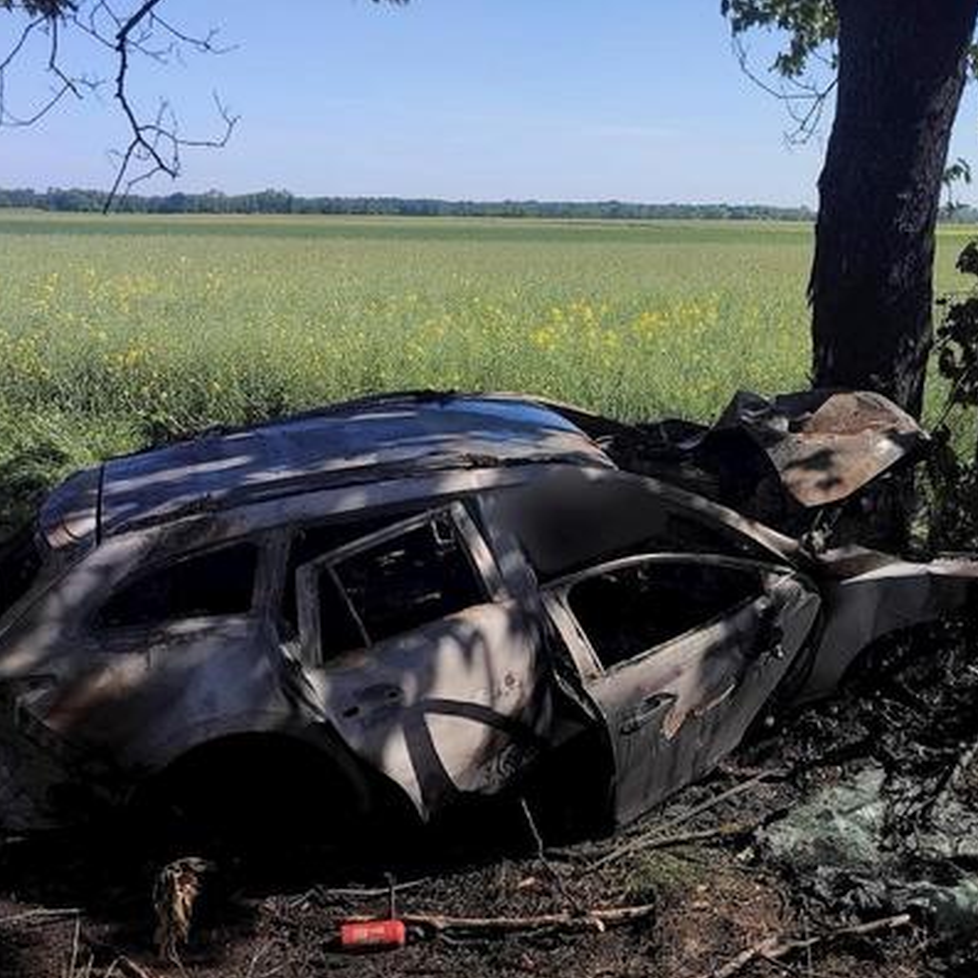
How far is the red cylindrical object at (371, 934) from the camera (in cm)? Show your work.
Opposite edges: (336, 936), (407, 933)
True span ≈ 24.5 cm
Apparent span = √((407 − 336)² + (936 − 933)²) = 71 px
Focal length ≈ 1260 px
Depth = focal length × true span / apparent span = 1260 × 24.5 / 71 = 434.8 cm
